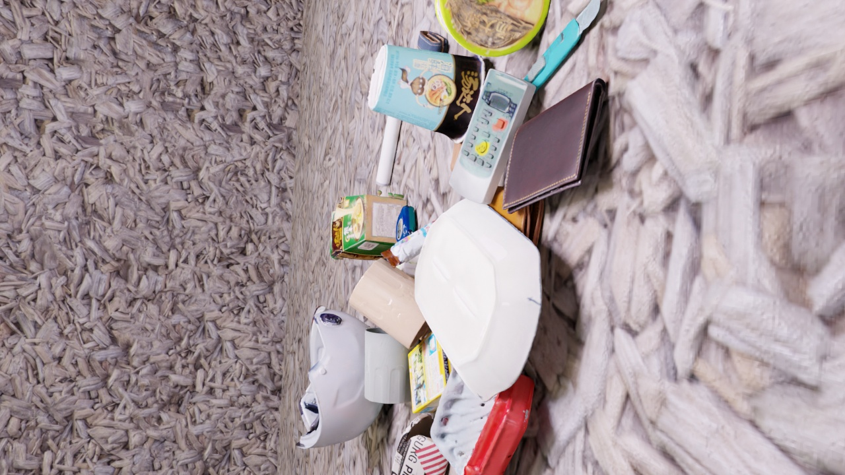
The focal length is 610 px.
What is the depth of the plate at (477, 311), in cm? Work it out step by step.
Edges: (482, 204), (483, 400)
Real span ≈ 20.3 cm
Span in pixels = √((483 - 482)² + (400 - 204)²) = 196 px
Distance = focal length · real span / span in pixels = 610 · 20.3 / 196 = 63.2 cm
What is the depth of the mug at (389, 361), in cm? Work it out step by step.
Edges: (380, 329), (380, 403)
Real span ≈ 11.5 cm
Span in pixels = 403 - 329 = 74 px
Distance = focal length · real span / span in pixels = 610 · 11.5 / 74 = 94.8 cm
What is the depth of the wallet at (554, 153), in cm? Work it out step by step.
Edges: (602, 79), (503, 208)
Real span ≈ 14.6 cm
Span in pixels = √((602 - 503)² + (208 - 79)²) = 163 px
Distance = focal length · real span / span in pixels = 610 · 14.6 / 163 = 54.6 cm
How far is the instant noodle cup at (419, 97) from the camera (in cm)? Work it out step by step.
Edges: (373, 67), (476, 102)
Real span ≈ 13.3 cm
Span in pixels = √((476 - 373)² + (102 - 67)²) = 109 px
Distance = focal length · real span / span in pixels = 610 · 13.3 / 109 = 74.4 cm
